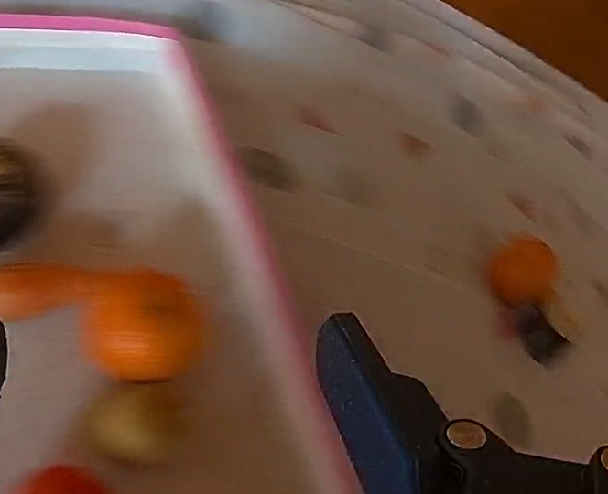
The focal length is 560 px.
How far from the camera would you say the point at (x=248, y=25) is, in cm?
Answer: 33.8
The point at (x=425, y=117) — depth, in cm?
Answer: 40.0
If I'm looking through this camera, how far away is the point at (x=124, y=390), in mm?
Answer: 168
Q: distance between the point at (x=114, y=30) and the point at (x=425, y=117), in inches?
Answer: 9.2
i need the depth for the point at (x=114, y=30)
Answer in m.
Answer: 0.258
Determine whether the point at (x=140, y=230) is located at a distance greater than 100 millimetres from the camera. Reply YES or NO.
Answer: YES
